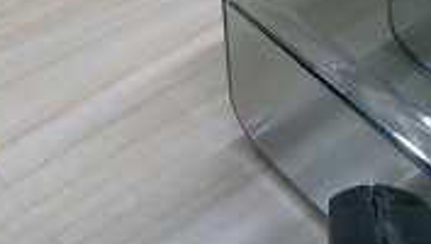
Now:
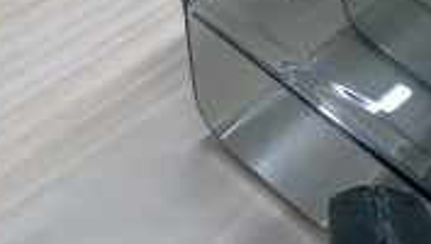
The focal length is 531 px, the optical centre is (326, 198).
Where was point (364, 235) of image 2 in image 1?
on the gripper
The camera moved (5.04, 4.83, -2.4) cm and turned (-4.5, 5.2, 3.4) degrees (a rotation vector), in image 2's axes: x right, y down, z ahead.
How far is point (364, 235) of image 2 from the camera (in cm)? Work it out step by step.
In image 1: it moves with the camera, so can't triangulate
Depth by eye: about 8.8 cm
